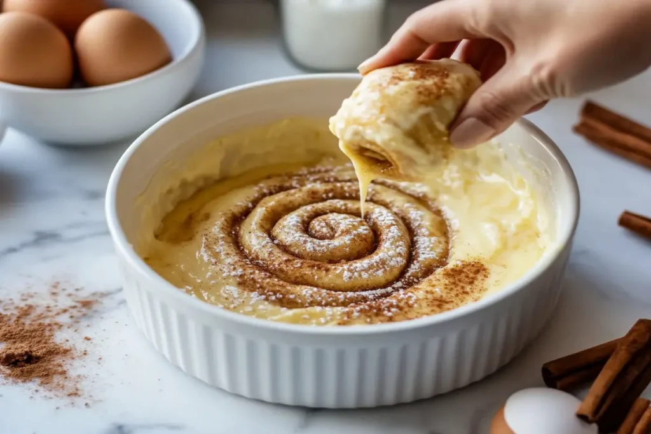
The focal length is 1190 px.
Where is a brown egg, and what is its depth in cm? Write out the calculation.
Position in the image: (118, 47)
Edges: (75, 48), (166, 47)
Apparent size = sqrt((166 - 75)**2 + (48 - 47)**2) = 91 px
Actual size ~ 5.2 cm
Depth = focal length * actual size / apparent size = 1190 * 5.2 / 91 = 68.0 cm
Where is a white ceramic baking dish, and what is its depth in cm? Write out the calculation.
Position in the image: (327, 347)
Edges: (109, 227), (539, 331)
Apparent size = sqrt((539 - 109)**2 + (331 - 227)**2) = 442 px
Actual size ~ 19.4 cm
Depth = focal length * actual size / apparent size = 1190 * 19.4 / 442 = 52.2 cm
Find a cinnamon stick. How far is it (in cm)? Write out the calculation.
Position in the image: (577, 367)
Edges: (545, 382), (620, 339)
Apparent size = sqrt((620 - 545)**2 + (382 - 339)**2) = 86 px
Actual size ~ 4.0 cm
Depth = focal length * actual size / apparent size = 1190 * 4.0 / 86 = 55.3 cm
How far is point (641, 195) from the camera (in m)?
0.67
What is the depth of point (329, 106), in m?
0.67
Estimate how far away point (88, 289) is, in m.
0.60
